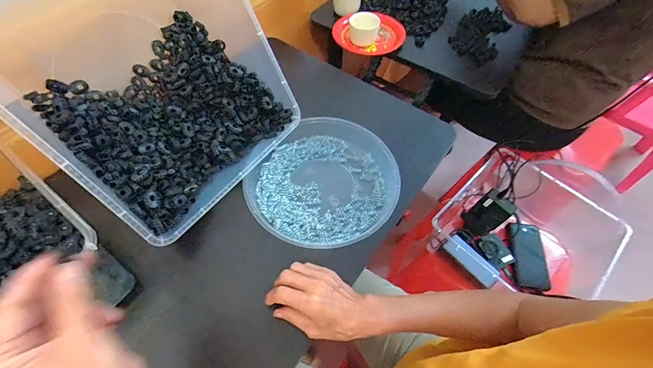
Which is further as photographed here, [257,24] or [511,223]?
[511,223]

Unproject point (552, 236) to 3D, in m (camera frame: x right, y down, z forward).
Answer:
(0.581, 0.134, 0.765)

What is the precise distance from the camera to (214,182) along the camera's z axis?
1.493 feet

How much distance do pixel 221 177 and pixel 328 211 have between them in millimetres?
175

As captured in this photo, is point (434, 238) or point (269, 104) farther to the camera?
point (434, 238)

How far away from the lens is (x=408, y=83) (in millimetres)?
815

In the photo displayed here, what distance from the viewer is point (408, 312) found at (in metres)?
0.373

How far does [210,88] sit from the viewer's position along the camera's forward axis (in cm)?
47.9

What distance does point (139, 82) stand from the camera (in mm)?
446

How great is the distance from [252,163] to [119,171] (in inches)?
6.82

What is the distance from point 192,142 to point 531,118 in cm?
86.2

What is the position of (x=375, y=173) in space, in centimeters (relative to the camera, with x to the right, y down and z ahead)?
(8.2, -1.7, 50.5)

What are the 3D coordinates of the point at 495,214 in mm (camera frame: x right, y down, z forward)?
(414, 75, 728)

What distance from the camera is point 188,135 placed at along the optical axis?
1.513 feet

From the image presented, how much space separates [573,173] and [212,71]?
0.757 m

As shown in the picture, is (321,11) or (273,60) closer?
(273,60)

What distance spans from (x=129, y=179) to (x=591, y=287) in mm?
1017

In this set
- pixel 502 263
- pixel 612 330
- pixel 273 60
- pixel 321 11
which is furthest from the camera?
pixel 321 11

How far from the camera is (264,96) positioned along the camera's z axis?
0.490 meters

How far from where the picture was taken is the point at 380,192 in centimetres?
48.2

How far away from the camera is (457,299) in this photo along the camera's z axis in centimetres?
38.9

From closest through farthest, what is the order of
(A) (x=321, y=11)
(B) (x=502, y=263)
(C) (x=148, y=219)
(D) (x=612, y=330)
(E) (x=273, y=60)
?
(D) (x=612, y=330), (C) (x=148, y=219), (E) (x=273, y=60), (B) (x=502, y=263), (A) (x=321, y=11)

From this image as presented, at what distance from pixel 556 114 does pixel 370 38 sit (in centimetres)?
52.9
